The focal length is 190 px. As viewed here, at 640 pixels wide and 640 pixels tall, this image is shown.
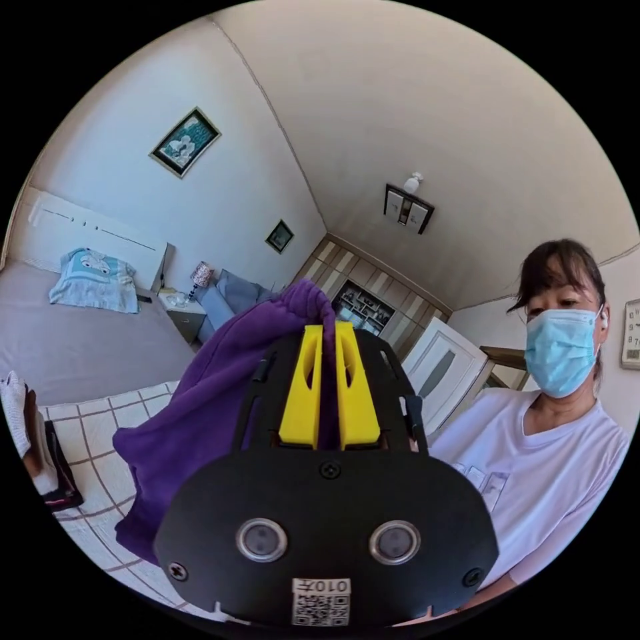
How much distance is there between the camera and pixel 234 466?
0.046 m

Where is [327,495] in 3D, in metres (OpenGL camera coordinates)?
(0.001, -0.048, -0.041)

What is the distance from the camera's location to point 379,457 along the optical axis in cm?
5.0

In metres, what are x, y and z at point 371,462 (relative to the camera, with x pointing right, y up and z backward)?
(0.016, -0.042, -0.048)

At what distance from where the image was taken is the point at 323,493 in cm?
4.1

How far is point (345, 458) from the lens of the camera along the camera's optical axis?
5.0cm

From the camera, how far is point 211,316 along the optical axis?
2.223 meters

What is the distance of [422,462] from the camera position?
0.046 meters

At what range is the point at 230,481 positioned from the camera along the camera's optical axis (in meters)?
0.042

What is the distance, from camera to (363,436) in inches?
2.46

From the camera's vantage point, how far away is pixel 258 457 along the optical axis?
50 millimetres

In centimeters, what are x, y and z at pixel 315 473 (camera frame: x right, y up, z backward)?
(-0.2, -4.4, -4.6)
